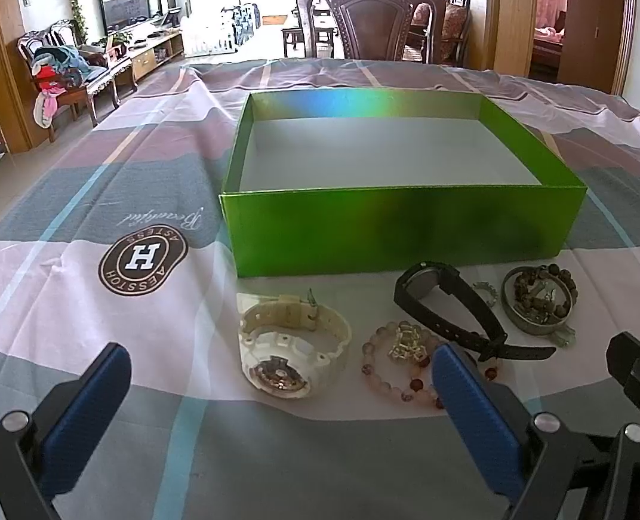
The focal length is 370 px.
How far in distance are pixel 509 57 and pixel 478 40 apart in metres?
0.26

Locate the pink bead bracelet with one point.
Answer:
(399,360)

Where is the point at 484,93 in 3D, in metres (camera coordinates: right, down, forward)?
(0.325, -0.312, 0.605)

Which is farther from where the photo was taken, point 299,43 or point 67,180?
point 299,43

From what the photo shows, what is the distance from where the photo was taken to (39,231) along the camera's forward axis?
30.7cm

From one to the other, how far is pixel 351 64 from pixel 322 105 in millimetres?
427

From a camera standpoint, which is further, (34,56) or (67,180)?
(34,56)

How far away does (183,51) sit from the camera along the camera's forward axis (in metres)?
4.17

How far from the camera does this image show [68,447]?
0.06 metres

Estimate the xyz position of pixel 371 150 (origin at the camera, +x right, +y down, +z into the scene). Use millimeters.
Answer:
(59, -123, 402)

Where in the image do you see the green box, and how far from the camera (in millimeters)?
(399, 229), 243 millimeters

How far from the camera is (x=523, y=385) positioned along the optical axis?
20.0 centimetres

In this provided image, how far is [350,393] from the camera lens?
0.20 m

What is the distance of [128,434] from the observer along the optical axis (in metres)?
0.17

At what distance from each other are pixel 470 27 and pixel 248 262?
266.1cm

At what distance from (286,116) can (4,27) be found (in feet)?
10.48

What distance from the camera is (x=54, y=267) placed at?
26.8cm

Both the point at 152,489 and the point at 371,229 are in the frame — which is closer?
the point at 152,489

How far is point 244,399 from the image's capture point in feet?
0.65
